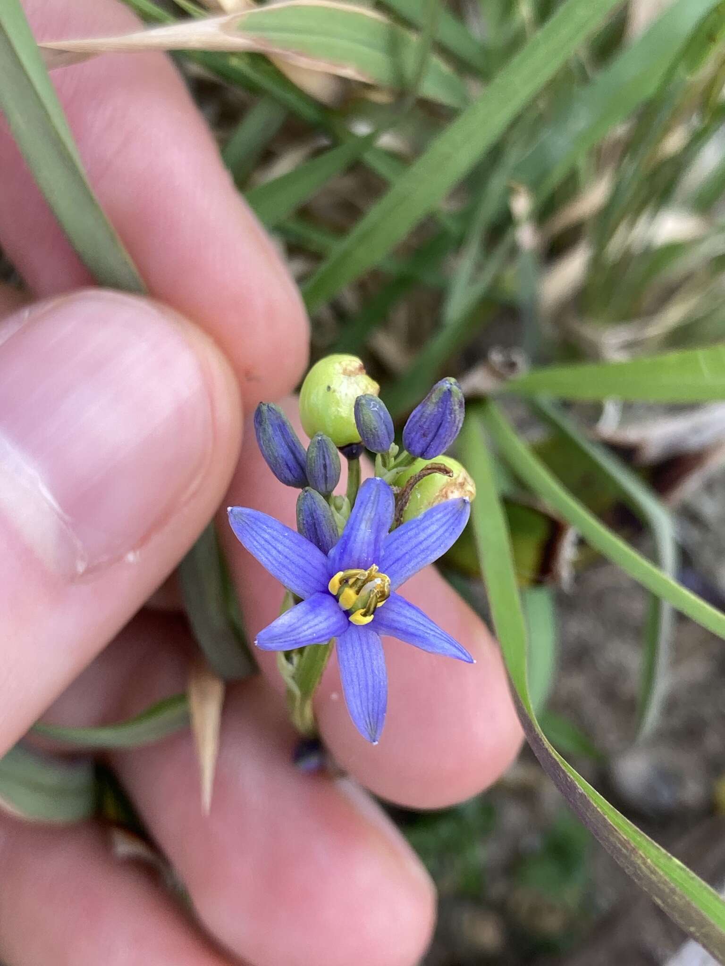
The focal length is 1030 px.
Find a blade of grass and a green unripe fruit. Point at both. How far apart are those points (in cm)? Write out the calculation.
Blade of grass: pixel (661, 549), depth: about 9.0 cm
Green unripe fruit: pixel (334, 397), depth: about 6.4 cm
Gap in the image plane: about 3.0 cm
Depth gap = 9.0 - 6.4 = 2.6 cm
Straight-line distance = sqrt(gap in the image plane^2 + depth gap^2) = sqrt(3.0^2 + 2.6^2) = 4.0 cm
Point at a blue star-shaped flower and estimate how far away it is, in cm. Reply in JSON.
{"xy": [357, 590], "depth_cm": 6.0}
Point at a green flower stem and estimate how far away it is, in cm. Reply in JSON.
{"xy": [302, 677], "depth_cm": 6.9}
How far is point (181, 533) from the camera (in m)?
0.081
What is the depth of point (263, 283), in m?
0.084
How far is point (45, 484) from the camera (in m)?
0.074
